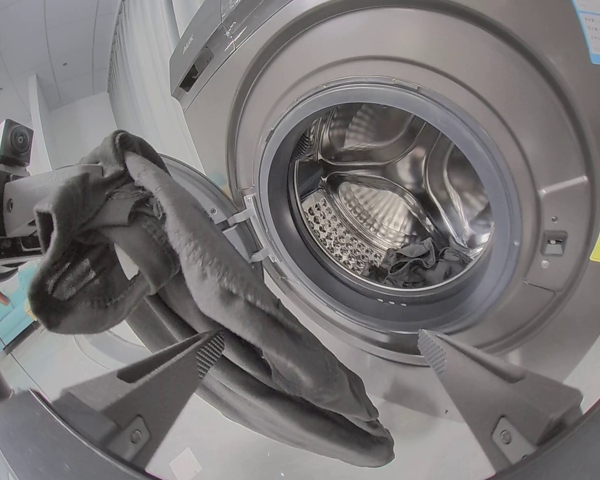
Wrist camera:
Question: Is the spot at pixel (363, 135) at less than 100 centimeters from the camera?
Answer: Yes.

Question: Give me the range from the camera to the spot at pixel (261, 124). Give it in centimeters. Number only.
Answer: 24.7

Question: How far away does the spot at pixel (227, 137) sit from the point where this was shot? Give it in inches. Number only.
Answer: 11.4

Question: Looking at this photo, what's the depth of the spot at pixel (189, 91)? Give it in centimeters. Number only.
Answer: 28.9

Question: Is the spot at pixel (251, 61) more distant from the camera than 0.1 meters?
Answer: Yes.

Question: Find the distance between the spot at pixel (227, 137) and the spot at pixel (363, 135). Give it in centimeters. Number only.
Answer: 32.1

